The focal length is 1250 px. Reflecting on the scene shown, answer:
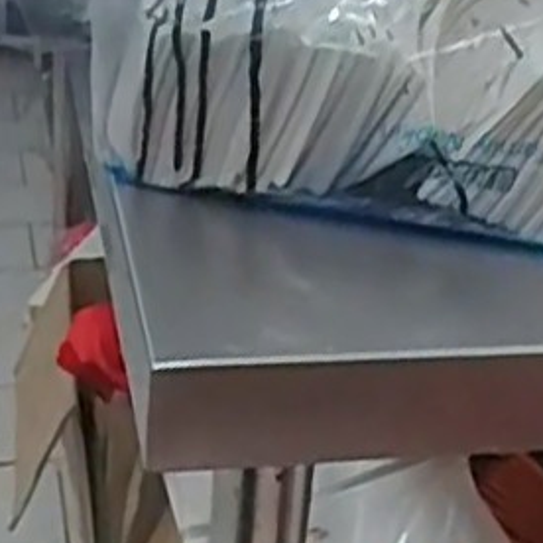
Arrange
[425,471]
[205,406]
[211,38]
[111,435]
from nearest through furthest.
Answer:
[205,406] → [211,38] → [425,471] → [111,435]

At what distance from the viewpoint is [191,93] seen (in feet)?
1.594

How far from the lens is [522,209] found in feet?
1.573

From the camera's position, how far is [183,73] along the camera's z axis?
1.575 feet

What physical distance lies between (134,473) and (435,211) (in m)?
0.689

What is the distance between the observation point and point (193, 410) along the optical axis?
1.307ft

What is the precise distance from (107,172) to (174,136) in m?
0.039

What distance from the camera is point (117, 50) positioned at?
0.537m

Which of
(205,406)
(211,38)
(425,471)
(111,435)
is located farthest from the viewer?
(111,435)

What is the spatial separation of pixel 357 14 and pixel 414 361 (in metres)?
0.140

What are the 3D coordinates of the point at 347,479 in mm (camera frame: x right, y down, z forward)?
(61, 166, 1011)

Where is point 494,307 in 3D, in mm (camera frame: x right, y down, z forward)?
(88, 14, 491)

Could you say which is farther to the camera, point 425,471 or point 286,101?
point 425,471

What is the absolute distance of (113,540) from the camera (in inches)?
45.59

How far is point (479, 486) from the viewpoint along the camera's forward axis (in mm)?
1008

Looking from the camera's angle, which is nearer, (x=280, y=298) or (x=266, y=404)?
(x=266, y=404)

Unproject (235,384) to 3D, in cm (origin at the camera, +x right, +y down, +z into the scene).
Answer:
(-1.1, 3.5, 39.5)

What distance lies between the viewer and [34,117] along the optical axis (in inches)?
101.74

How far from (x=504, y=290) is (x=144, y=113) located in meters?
0.157

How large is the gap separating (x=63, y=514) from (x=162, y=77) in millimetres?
1152

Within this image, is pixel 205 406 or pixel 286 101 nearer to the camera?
pixel 205 406

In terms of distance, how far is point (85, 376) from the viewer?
1156 millimetres
